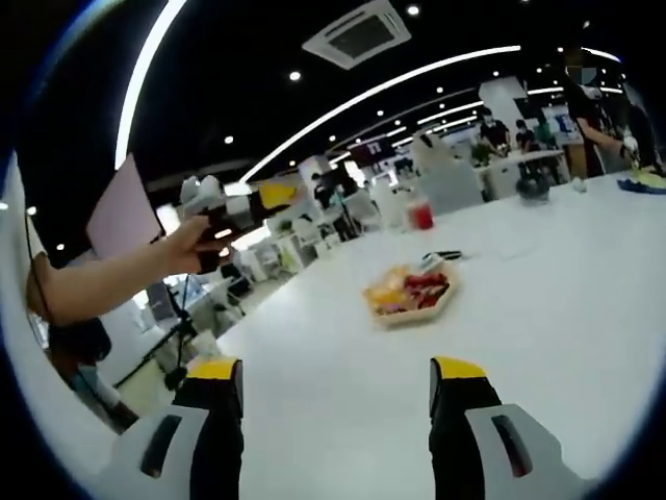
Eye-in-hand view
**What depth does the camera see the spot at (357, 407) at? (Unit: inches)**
9.6in.

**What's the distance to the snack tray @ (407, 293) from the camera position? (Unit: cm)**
43.7cm.

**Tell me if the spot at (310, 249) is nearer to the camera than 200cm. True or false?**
False.

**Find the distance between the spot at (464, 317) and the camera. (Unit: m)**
0.314m.

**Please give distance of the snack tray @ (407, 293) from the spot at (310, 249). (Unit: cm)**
373.3cm.

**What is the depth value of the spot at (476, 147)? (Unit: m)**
2.310m.

